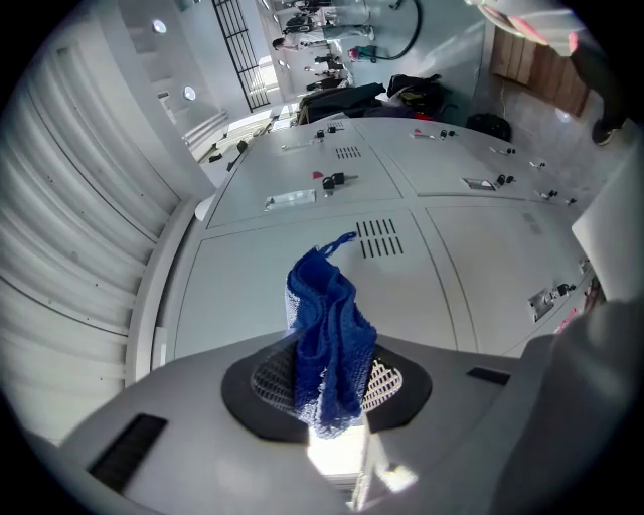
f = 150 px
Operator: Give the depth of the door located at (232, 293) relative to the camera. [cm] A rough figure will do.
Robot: 21 cm
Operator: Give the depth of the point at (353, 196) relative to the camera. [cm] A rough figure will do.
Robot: 27 cm
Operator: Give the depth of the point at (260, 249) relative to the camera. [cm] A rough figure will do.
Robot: 24 cm
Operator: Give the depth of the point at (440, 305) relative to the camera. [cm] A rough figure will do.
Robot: 16 cm
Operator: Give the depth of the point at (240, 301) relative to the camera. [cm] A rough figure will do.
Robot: 20 cm
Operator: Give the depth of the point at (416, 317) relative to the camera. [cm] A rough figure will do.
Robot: 16 cm
